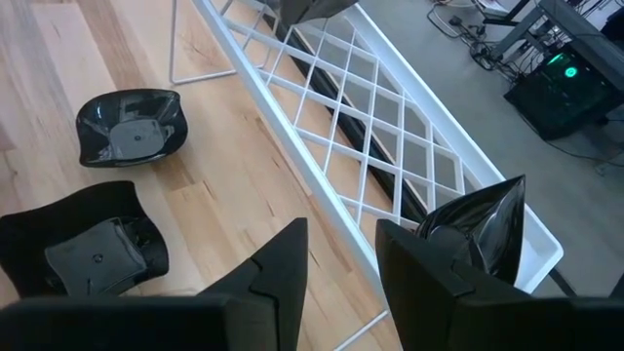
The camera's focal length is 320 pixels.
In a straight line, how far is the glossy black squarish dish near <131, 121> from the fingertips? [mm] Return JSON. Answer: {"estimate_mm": 269}
